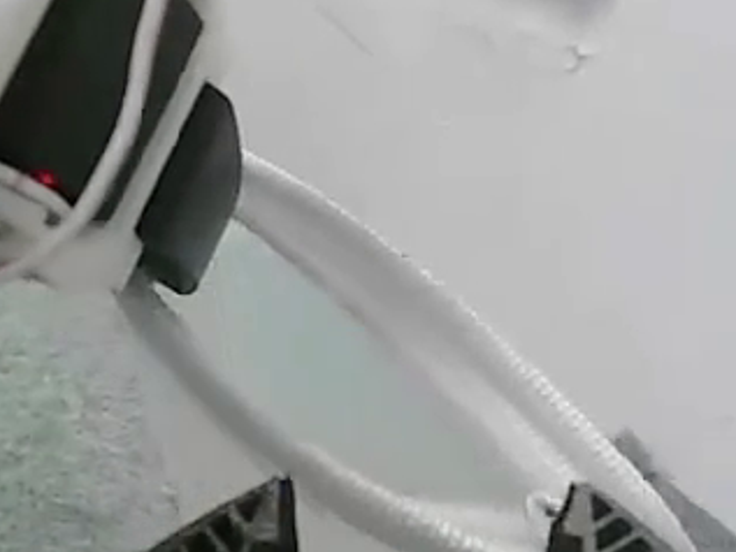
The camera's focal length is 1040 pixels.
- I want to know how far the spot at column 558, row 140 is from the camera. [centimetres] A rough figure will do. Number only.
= 59
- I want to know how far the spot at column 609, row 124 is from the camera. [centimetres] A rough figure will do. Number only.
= 56
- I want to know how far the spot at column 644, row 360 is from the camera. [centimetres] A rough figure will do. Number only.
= 54
